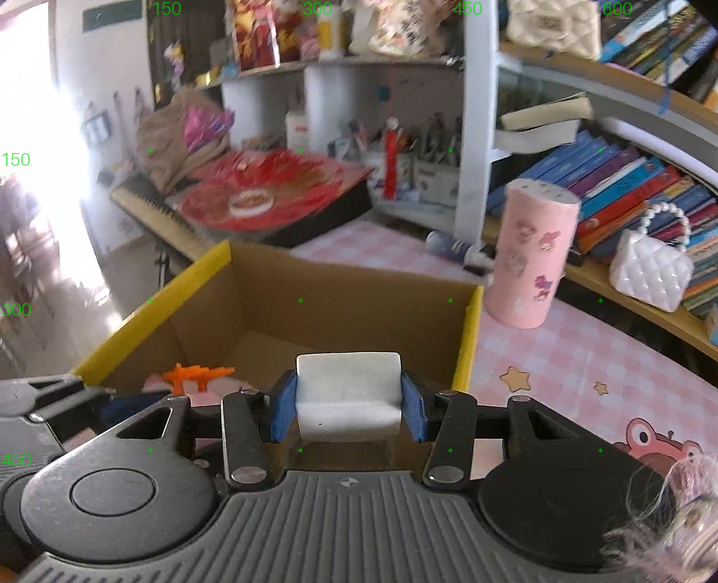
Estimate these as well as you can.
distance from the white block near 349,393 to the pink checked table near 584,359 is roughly 0.339m
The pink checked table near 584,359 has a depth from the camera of 0.316m.
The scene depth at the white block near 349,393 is 0.123m.
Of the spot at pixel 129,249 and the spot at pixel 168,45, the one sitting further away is the spot at pixel 129,249.
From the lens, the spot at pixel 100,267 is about 2.014m away.
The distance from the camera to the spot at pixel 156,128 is 0.846m.
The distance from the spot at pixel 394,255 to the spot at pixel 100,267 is 2.452m.
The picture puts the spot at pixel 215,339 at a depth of 0.318m.
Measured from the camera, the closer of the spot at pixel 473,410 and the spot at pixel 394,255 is the spot at pixel 473,410.
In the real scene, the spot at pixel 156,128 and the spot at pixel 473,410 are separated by 1.153m, point to point.
